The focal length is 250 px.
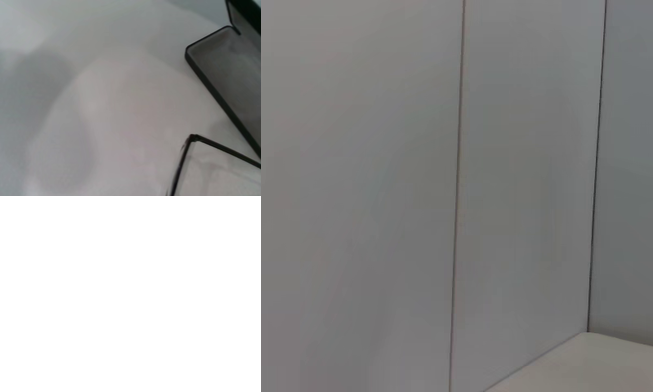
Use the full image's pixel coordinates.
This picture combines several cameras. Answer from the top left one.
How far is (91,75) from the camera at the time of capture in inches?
11.05

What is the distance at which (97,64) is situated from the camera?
0.934 feet

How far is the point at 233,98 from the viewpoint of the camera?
254mm

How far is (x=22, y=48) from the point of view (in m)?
0.30

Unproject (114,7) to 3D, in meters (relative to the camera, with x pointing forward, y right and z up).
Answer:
(0.311, -0.020, 0.112)

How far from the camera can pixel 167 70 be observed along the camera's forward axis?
27.8 cm

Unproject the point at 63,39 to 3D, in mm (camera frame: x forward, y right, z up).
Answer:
(300, -80, 69)

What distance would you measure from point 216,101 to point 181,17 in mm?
111

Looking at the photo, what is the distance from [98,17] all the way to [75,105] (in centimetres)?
11.3

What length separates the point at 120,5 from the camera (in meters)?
0.31

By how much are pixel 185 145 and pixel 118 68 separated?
0.11 meters

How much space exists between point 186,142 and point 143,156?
0.150 feet

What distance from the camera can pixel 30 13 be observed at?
317 mm

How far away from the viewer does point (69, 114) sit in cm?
26.7

